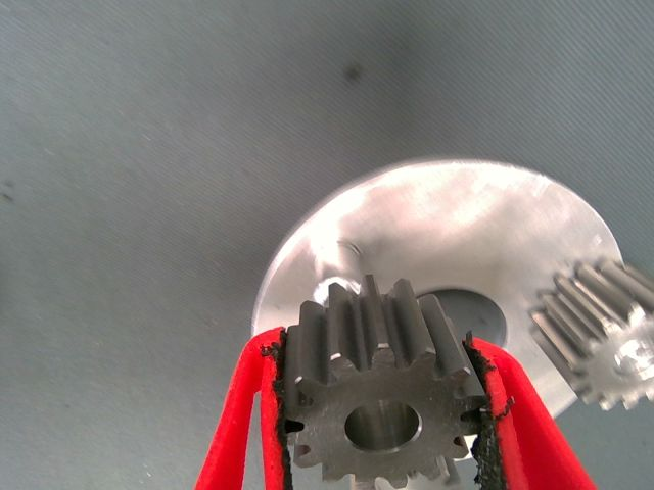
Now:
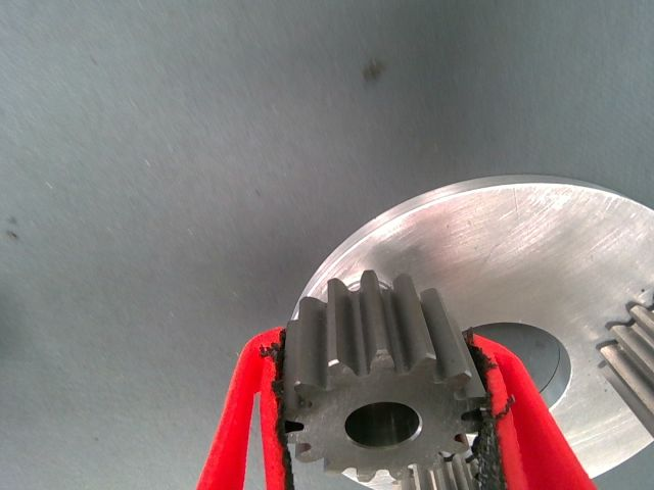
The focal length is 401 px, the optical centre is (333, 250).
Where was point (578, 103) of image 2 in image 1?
[518, 113]
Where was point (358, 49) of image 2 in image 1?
[341, 53]
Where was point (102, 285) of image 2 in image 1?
[91, 251]
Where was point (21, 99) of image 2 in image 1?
[32, 70]
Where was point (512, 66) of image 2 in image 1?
[466, 78]
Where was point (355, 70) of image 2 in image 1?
[337, 70]
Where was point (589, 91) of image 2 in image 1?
[526, 104]
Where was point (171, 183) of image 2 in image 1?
[166, 157]
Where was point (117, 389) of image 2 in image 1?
[94, 355]
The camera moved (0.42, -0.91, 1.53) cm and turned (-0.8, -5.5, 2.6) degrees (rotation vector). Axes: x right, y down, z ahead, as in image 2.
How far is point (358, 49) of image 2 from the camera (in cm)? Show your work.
Match in image 1: (341, 53)
Lens distortion: small
Without the rotation = (341, 53) rotated by (0.8, 5.5, -2.6) degrees = (371, 44)
Parallax in x = 371 - 358 = 13 px
Pixels from centre = 371 - 333 = 38 px
Depth = (focal length × move right - pixels from centre × move ahead) / parallax = (401 × 0.42 - 38 × 1.53) / 13 = (168.42 - 58.14) / 13 = 110.28 / 13 = 8.5 cm
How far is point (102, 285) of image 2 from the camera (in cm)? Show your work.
Match in image 1: (91, 251)
Lens distortion: small
Without the rotation = (91, 251) rotated by (0.8, 5.5, -2.6) degrees = (141, 255)
Parallax in x = 141 - 102 = 39 px
Pixels from centre = 141 - 333 = -192 px
Depth = (focal length × move right - pixels from centre × move ahead) / parallax = (401 × 0.42 - (-192) × 1.53) / 39 = (168.42 - (-293.76)) / 39 = 462.18 / 39 = 11.9 cm
